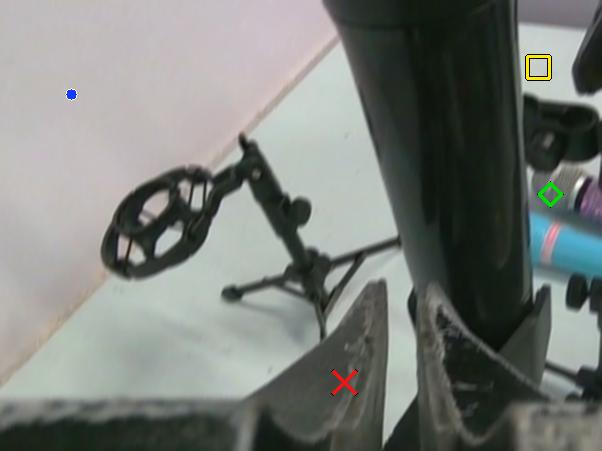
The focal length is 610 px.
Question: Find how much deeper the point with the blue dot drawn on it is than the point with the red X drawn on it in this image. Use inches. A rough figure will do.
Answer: approximately 23 inches

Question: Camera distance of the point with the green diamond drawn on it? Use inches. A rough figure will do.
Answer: approximately 21 inches

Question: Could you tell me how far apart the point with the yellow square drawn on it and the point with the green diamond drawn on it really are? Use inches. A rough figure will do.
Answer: approximately 10 inches

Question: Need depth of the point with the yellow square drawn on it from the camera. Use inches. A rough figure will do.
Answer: approximately 28 inches

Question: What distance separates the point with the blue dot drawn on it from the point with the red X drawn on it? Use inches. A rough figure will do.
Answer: approximately 25 inches

